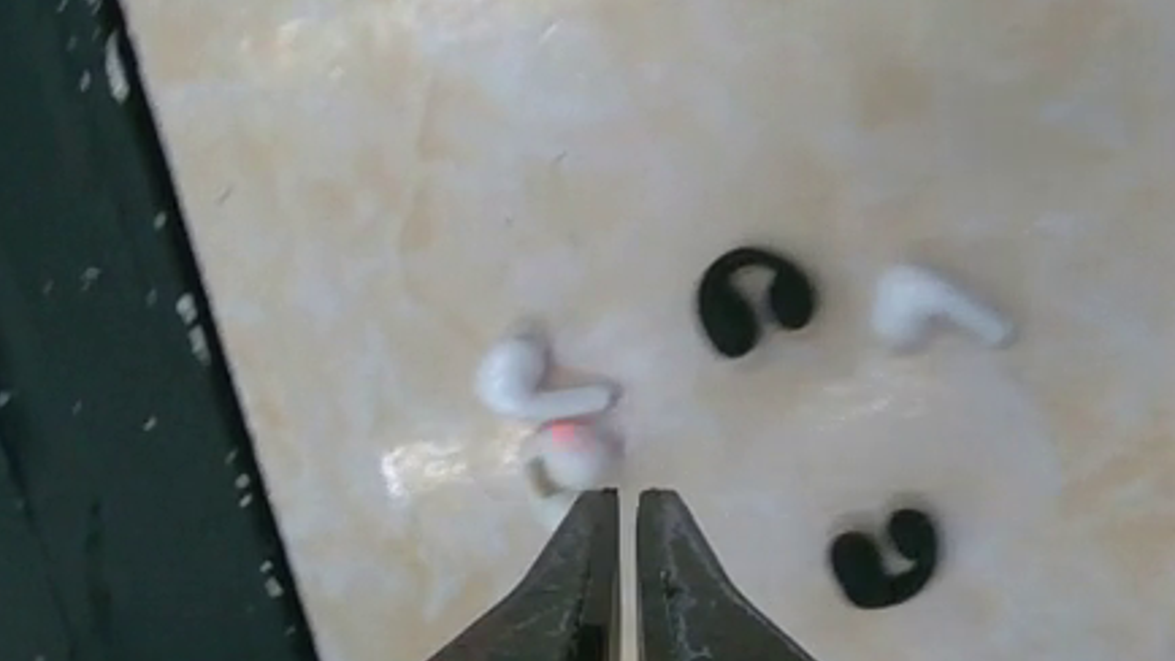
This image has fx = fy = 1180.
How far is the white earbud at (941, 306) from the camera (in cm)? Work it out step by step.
Real size ≈ 2.6 cm
Edge pixels: (873, 306), (992, 306)
Size in the image = 992 − 873 = 119 px
Depth = focal length × real size / size in the image = 1180 × 2.6 / 119 = 25.8 cm
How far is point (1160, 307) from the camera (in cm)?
25.5
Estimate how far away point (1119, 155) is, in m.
0.248
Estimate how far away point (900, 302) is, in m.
0.253
